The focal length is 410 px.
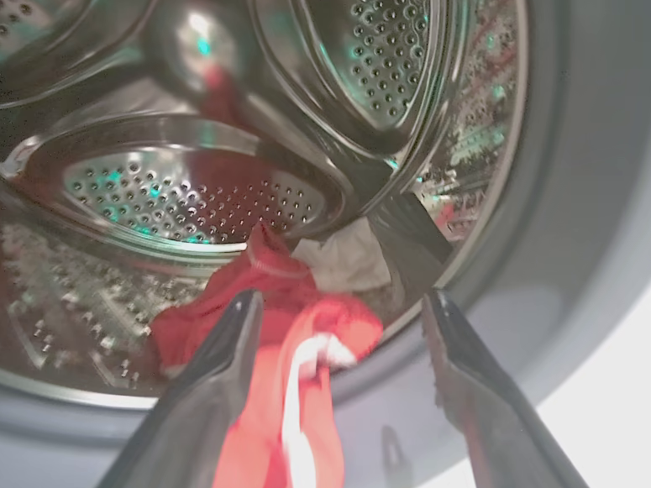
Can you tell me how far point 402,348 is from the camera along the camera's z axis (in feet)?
0.762

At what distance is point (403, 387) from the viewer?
0.712 ft

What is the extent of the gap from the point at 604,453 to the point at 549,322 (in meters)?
0.109

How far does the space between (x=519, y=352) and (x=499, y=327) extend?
0.045ft

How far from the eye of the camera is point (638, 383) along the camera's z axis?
17.2 centimetres

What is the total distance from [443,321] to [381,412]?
0.472ft

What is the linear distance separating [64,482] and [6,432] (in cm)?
3.9

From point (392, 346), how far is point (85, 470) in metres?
0.172

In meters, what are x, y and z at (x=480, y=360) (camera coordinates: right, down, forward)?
(0.030, 0.023, 0.079)

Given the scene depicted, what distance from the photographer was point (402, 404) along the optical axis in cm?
21.1

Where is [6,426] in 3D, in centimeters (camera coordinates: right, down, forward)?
(-15.9, 9.1, 20.8)

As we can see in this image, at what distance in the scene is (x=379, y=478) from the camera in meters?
0.195

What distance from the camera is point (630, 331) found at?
0.153 m

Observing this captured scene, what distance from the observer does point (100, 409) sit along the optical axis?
24.5 centimetres

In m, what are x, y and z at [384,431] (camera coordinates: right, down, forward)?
(0.030, 0.096, 0.207)

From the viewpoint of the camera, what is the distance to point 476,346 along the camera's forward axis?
0.271 ft

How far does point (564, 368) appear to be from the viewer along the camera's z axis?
0.162m
